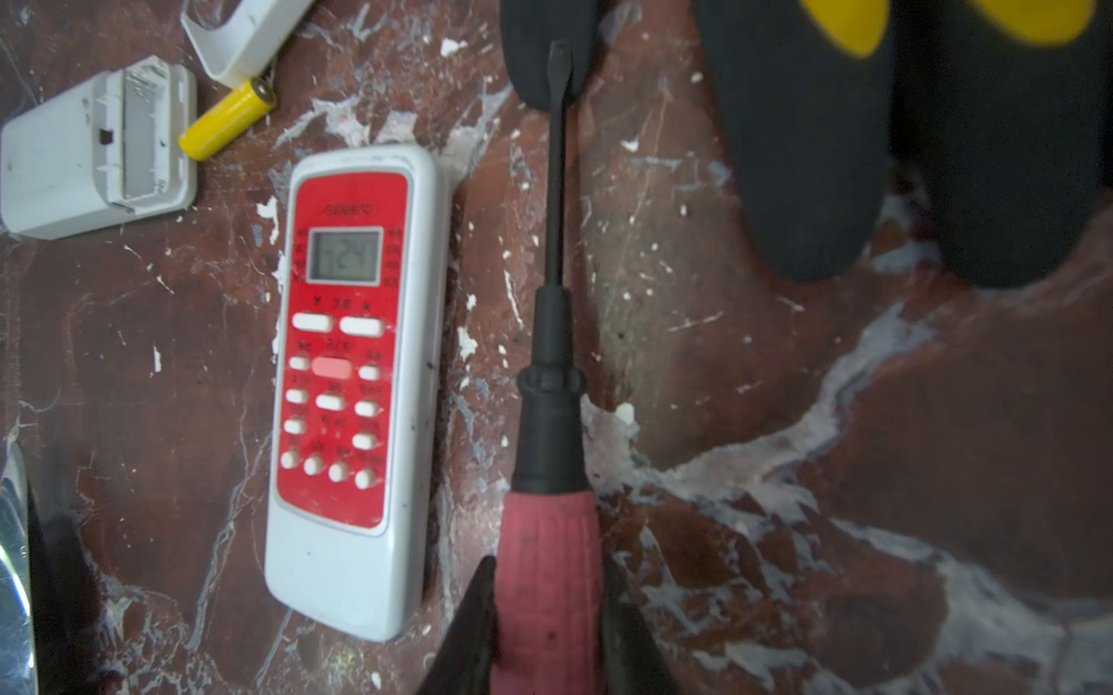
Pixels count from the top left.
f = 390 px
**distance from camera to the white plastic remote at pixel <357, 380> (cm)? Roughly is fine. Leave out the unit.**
11

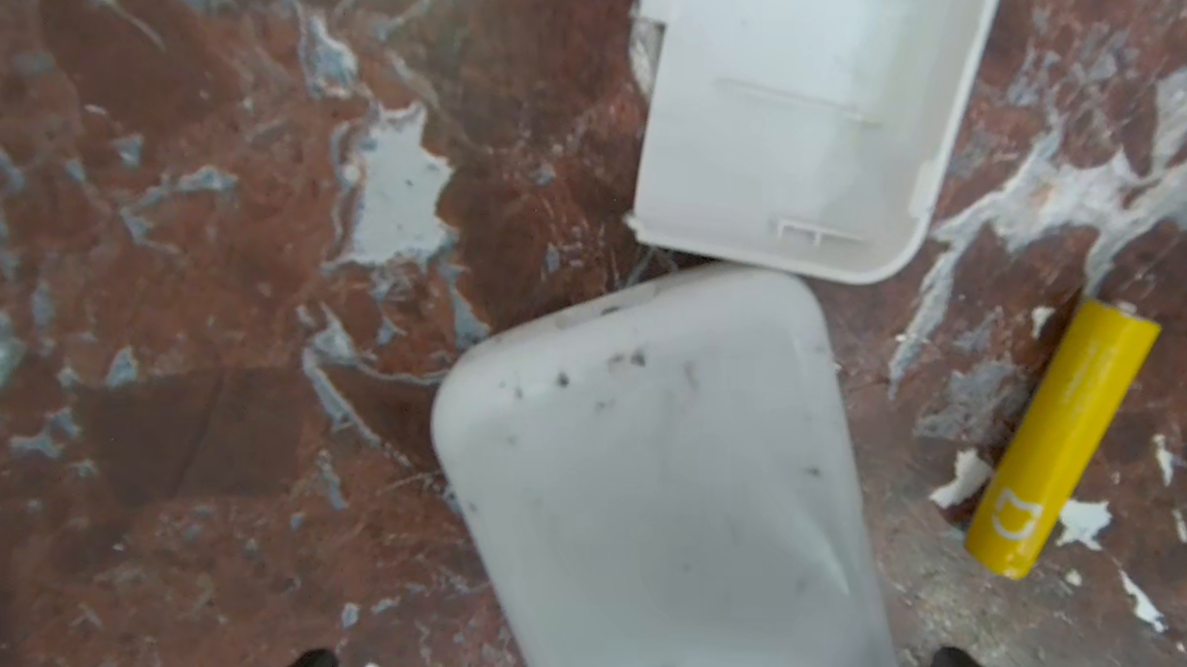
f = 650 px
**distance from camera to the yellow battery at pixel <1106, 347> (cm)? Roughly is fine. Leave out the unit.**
10

